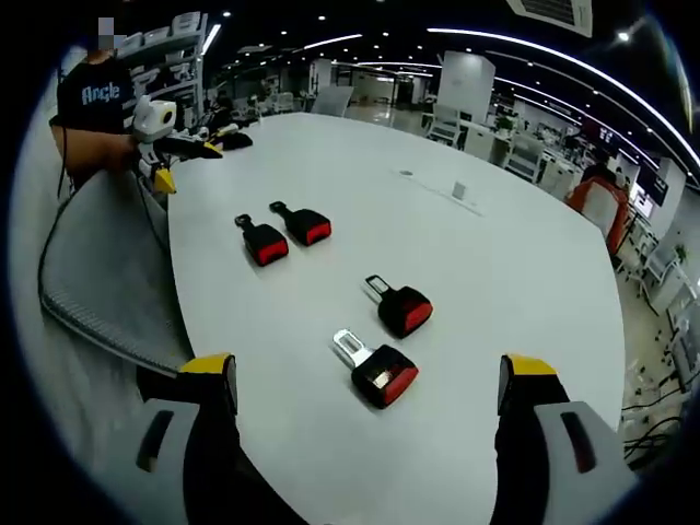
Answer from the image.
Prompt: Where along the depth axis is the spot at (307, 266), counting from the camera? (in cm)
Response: about 33.3 cm

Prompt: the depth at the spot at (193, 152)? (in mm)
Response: about 323 mm

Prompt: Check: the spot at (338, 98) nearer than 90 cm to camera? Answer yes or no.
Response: no

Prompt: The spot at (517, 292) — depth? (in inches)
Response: about 13.2 in

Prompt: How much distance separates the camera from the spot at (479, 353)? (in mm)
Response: about 243 mm

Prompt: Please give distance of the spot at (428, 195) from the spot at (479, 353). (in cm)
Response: about 45.4 cm

